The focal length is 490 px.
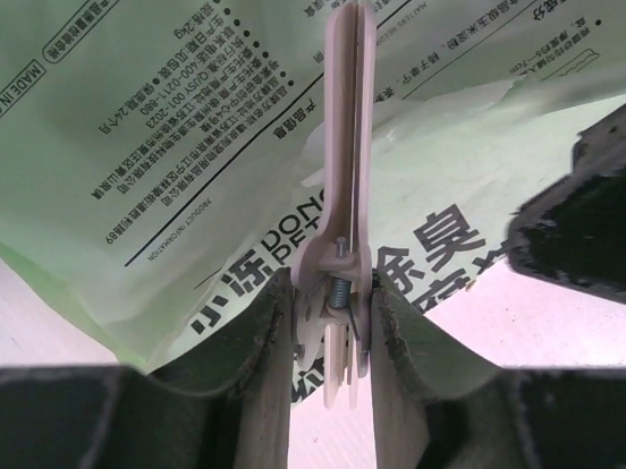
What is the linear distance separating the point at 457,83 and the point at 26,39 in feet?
0.442

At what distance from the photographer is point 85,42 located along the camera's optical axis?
14.5 centimetres

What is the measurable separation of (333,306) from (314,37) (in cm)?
8.5

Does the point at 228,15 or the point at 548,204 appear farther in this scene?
the point at 228,15

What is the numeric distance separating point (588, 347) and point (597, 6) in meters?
0.146

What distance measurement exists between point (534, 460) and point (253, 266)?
6.16 inches

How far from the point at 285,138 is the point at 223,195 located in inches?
1.14

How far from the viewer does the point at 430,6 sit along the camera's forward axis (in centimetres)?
15.0

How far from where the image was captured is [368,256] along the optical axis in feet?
0.439

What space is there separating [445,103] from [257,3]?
0.231ft

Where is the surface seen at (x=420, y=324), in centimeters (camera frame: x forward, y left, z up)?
(9.9, -2.2, -1.8)

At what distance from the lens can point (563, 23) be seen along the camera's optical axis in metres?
0.151

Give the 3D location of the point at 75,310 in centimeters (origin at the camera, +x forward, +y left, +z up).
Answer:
(18.7, 8.9, -2.9)

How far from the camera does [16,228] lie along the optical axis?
16.6cm

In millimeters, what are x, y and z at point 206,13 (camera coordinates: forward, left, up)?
(145, 31, 66)

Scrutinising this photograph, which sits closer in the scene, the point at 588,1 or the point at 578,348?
the point at 588,1

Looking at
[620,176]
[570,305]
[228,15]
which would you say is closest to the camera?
[620,176]

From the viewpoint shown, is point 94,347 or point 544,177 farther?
point 94,347

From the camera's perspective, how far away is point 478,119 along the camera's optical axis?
0.170 metres

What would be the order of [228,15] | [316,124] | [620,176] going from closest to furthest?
[620,176]
[228,15]
[316,124]

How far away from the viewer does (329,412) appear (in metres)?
0.230

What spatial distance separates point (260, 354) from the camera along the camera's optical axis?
0.280 ft

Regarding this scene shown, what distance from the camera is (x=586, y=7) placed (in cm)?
14.8
